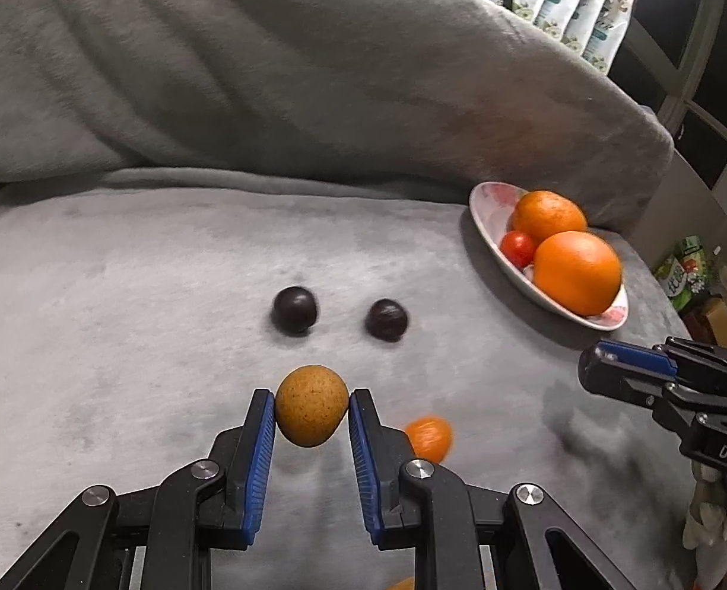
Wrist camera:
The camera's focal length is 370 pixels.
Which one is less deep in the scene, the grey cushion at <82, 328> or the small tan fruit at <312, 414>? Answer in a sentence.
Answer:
Comparing the grey cushion at <82, 328> with the small tan fruit at <312, 414>, the nearer to the camera is the small tan fruit.
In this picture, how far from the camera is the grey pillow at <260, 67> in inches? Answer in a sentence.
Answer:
The camera sees the grey pillow at <260, 67> at a depth of 7.6 inches.
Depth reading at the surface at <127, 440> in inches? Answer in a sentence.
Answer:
Along the camera's viewing axis, the surface at <127, 440> is 4.8 inches out.
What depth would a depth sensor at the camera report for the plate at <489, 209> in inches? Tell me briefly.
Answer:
The plate at <489, 209> is at a depth of 12.2 inches.
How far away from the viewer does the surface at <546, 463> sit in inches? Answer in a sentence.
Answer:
The camera sees the surface at <546, 463> at a depth of 6.9 inches.
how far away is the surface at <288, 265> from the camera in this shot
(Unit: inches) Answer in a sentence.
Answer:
Relative to the camera, the surface at <288, 265> sits at a depth of 8.6 inches.
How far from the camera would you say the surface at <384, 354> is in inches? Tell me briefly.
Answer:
The scene depth at the surface at <384, 354> is 7.7 inches.
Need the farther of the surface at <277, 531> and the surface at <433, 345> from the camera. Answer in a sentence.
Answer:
From the camera's viewpoint, the farther of the surface at <277, 531> and the surface at <433, 345> is the surface at <433, 345>.
